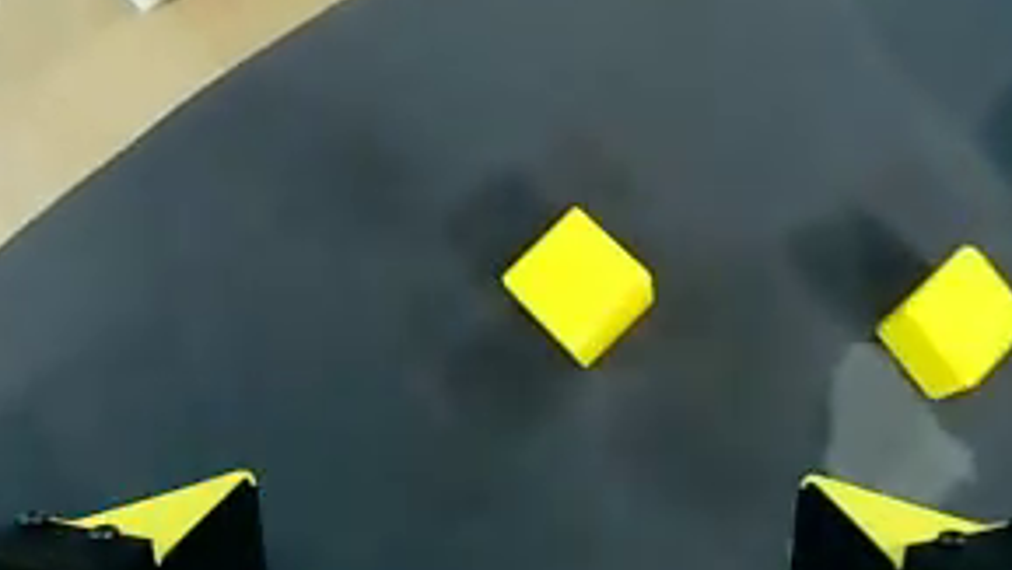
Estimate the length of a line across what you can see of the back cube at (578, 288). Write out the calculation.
True size ≈ 3.2 cm
Endpoints: (541, 326), (622, 245)
Size in the image = √((622 - 541)² + (326 - 245)²) = 115 px
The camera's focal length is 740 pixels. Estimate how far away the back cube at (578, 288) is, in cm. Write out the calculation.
Distance from the camera = focal length × true size / size in the image = 740 × 3.2 / 115 = 20.6 cm
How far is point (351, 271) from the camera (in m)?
0.247
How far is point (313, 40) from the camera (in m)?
0.285
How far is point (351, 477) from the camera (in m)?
0.222
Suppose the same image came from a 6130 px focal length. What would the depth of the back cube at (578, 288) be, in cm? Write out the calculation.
Distance from the camera = focal length × true size / size in the image = 6130 × 3.2 / 115 = 170.6 cm
